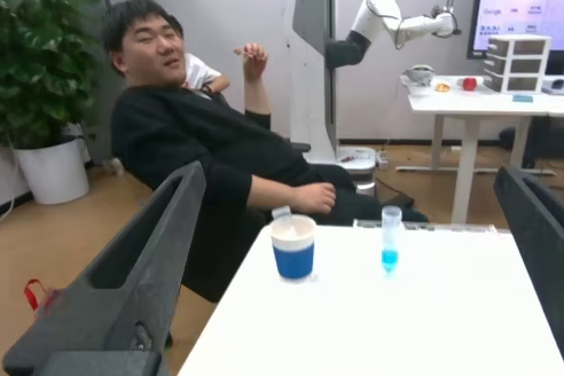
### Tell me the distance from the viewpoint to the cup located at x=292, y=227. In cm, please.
60.5 cm

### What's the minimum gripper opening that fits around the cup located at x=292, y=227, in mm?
63 mm

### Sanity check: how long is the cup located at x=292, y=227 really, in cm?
10.5 cm

